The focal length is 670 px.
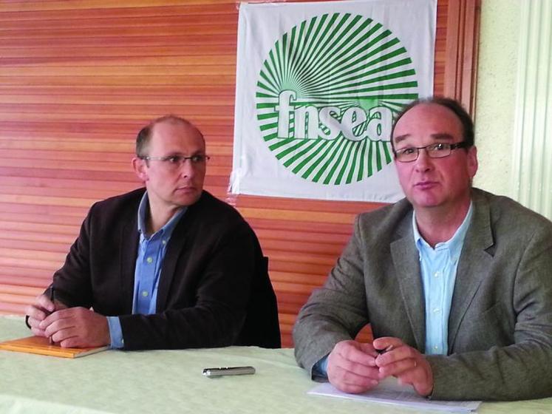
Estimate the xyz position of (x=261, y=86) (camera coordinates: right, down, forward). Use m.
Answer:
(-0.07, -0.60, 3.35)

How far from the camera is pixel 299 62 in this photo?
329 cm

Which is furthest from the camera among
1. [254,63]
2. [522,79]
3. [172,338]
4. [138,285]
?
[254,63]

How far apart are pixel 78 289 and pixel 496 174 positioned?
1791 millimetres

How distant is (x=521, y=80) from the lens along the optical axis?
9.29 ft

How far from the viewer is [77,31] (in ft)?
12.3

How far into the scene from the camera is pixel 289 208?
332 cm

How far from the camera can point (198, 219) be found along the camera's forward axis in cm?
226

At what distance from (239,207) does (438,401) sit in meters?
2.15

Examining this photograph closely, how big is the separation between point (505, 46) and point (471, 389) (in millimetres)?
1961

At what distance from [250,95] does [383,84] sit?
26.4 inches

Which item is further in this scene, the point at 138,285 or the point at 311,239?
the point at 311,239

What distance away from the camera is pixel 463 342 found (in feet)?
5.66

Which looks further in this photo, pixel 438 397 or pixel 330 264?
pixel 330 264

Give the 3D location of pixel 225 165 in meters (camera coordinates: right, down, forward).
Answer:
(-0.26, -0.21, 3.44)

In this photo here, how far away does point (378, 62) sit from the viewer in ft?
10.3

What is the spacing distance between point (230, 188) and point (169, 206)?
3.70 feet

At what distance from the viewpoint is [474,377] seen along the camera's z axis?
1381 mm

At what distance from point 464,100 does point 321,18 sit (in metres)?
0.81

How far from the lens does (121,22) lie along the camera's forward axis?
3.63 meters

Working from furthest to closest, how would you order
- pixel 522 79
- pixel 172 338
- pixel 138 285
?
pixel 522 79 > pixel 138 285 > pixel 172 338

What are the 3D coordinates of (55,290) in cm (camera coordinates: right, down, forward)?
(-75, 29, 228)

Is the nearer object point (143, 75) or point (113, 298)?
point (113, 298)
